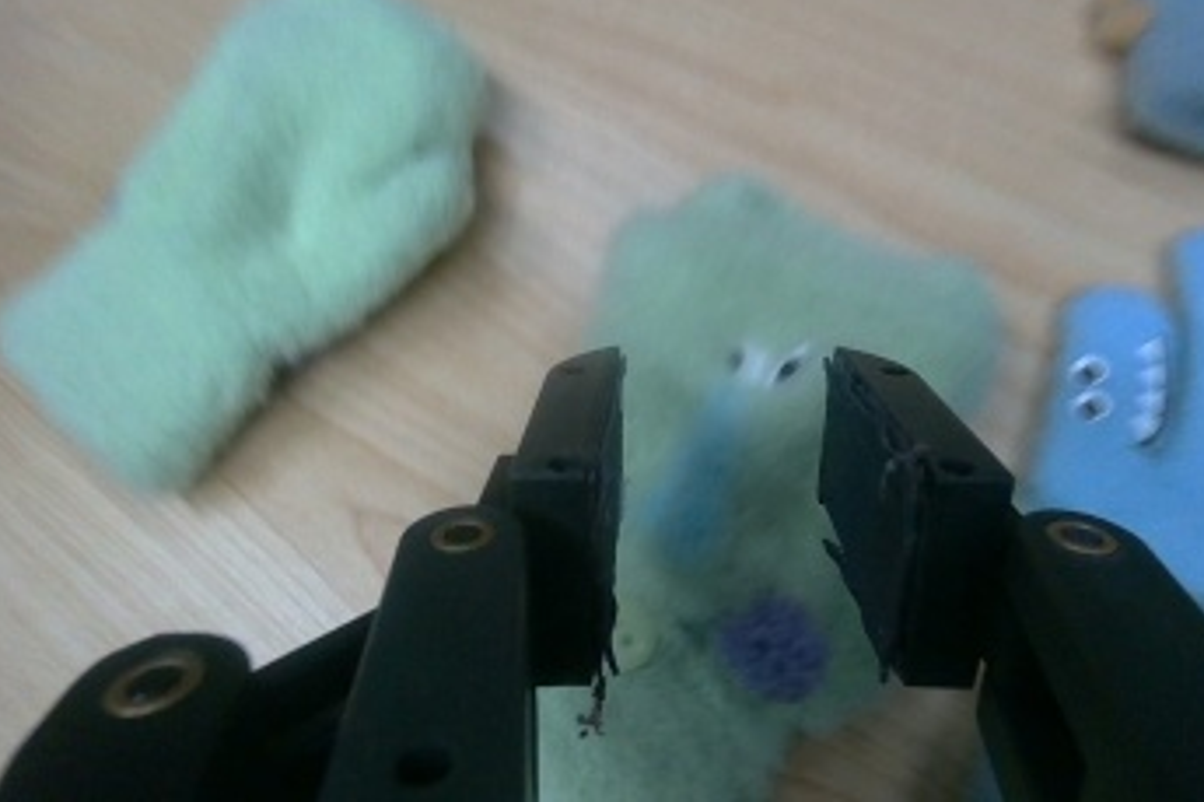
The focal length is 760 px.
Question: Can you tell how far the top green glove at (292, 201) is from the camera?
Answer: 15.4 centimetres

